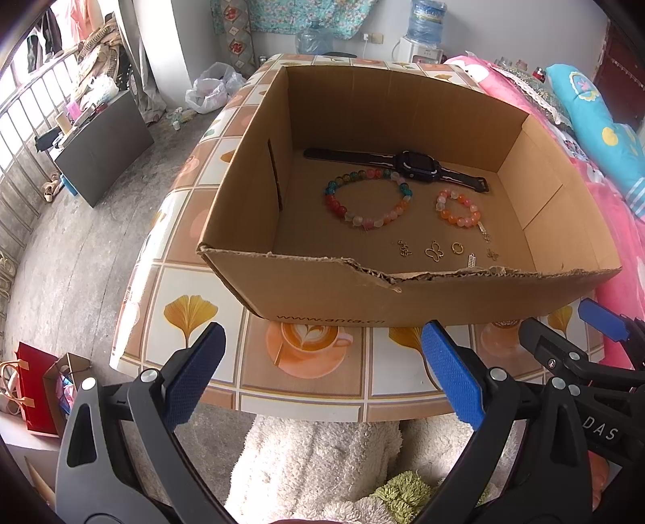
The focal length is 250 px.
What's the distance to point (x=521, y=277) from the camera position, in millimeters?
89
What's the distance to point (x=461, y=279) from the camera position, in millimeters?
91
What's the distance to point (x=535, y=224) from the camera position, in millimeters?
208
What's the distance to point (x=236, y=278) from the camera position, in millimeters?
110
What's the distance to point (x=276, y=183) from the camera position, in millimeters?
206
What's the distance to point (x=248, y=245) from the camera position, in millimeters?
144
